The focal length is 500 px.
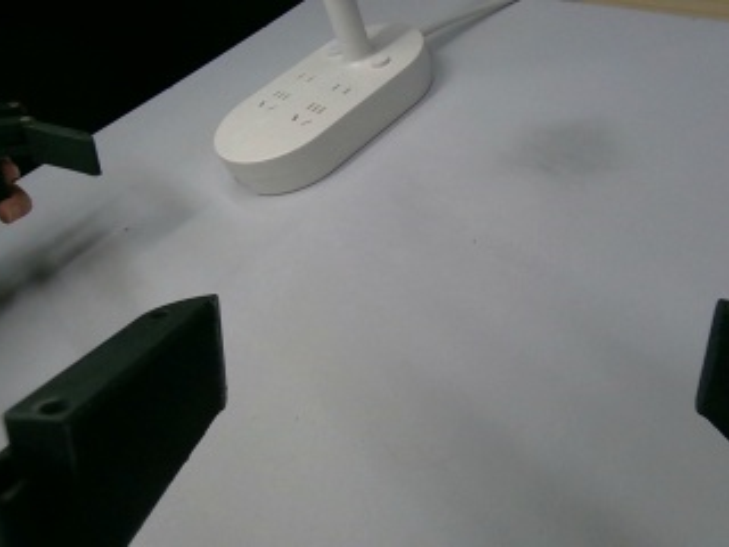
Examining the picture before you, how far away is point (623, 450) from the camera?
0.176 m

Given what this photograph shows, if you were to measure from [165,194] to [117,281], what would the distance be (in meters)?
0.085

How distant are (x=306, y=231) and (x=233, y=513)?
0.540 ft

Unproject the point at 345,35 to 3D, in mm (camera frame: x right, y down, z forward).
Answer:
(-13, -170, 355)

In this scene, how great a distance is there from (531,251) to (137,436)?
0.213 meters

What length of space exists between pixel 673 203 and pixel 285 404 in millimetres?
216

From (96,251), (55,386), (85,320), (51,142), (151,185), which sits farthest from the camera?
(151,185)

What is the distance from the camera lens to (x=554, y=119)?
12.00 inches

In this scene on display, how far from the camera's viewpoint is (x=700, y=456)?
16.5cm

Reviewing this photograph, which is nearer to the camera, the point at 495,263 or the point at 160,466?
the point at 160,466

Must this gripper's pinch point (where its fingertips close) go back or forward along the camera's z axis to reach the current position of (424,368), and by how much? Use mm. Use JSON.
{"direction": "forward", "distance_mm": 116}

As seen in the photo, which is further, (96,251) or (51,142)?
(96,251)

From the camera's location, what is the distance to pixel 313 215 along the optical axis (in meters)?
0.323

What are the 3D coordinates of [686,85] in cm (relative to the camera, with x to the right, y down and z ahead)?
(19.8, -11.6, 28.5)

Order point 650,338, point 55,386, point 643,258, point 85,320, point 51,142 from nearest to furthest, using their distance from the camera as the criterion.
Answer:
point 55,386
point 650,338
point 643,258
point 51,142
point 85,320

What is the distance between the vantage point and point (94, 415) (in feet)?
0.213

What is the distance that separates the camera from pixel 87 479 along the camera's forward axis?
0.209 ft

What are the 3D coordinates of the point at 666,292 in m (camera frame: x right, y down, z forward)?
(0.134, 0.009, 0.208)

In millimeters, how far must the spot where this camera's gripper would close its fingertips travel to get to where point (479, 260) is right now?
149

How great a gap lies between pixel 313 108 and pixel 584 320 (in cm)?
23.2

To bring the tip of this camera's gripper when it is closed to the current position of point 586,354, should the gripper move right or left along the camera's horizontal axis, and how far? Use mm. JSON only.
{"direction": "right", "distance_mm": 76}

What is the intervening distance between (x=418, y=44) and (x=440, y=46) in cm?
5.9

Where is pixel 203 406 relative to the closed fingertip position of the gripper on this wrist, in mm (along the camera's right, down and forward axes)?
(-47, 17, -22)

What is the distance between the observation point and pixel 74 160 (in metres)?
0.314

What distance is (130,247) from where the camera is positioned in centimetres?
36.6

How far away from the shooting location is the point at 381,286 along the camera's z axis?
0.873ft

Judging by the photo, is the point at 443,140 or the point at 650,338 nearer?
the point at 650,338
